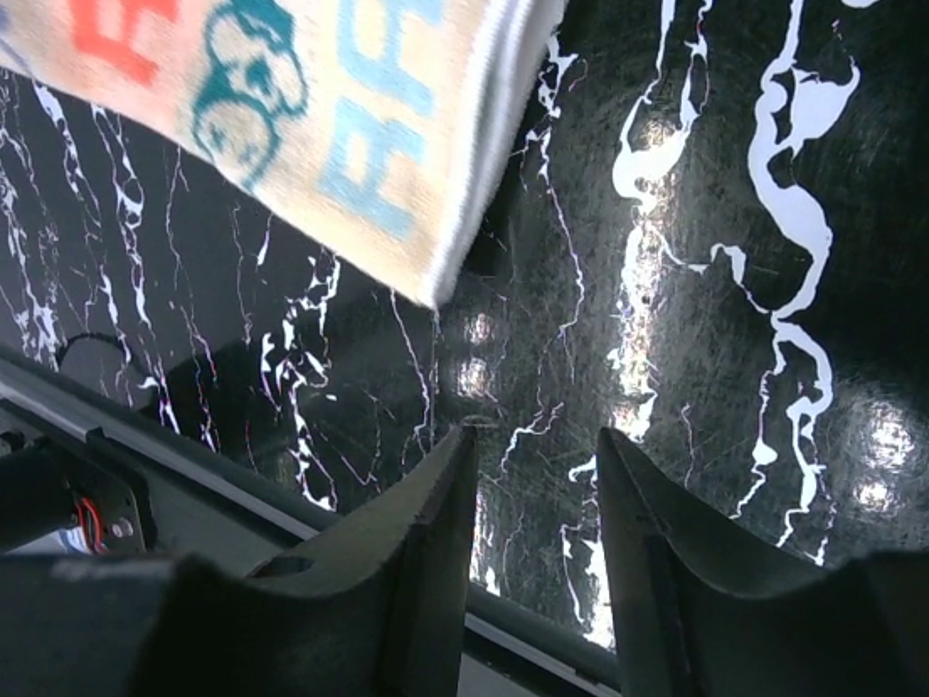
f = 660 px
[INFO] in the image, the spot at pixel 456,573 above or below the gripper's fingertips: below
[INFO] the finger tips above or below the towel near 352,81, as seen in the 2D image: below
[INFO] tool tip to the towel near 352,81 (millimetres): 140
